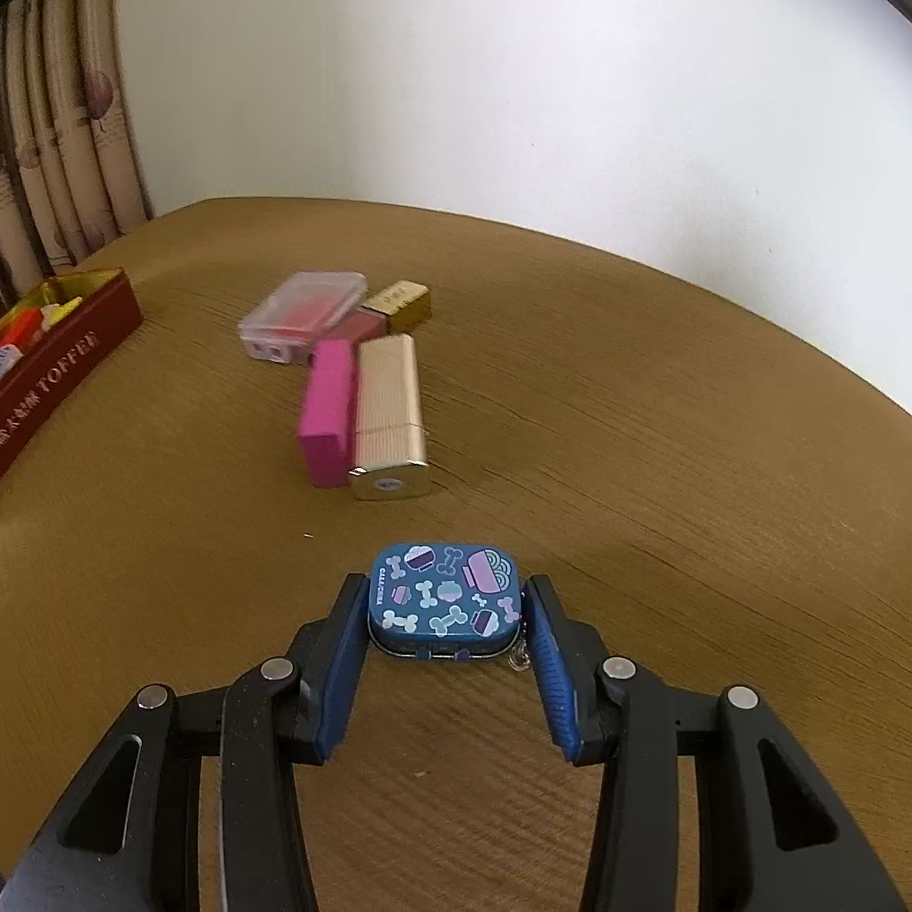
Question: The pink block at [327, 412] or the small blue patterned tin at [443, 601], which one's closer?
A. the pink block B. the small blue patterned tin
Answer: B.

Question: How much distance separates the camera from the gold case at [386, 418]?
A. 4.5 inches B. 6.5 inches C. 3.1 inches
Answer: B.

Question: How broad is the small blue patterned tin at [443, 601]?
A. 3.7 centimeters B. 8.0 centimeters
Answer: A.

